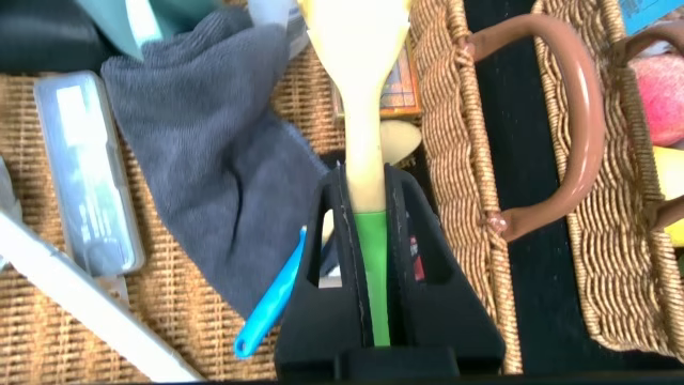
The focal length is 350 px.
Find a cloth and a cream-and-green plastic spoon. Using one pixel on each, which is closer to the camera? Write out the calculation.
Cloth: at (203, 160), depth ≈ 17.0 cm
Cream-and-green plastic spoon: at (364, 127), depth ≈ 10.9 cm
Depths: 10.9 < 17.0
Closer: cream-and-green plastic spoon
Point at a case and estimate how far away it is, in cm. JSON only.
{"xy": [92, 170], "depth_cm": 20.3}
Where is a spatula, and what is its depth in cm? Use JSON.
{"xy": [358, 64], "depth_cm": 10.3}
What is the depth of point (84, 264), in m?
0.194
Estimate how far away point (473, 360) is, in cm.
6.7
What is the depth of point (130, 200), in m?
0.213
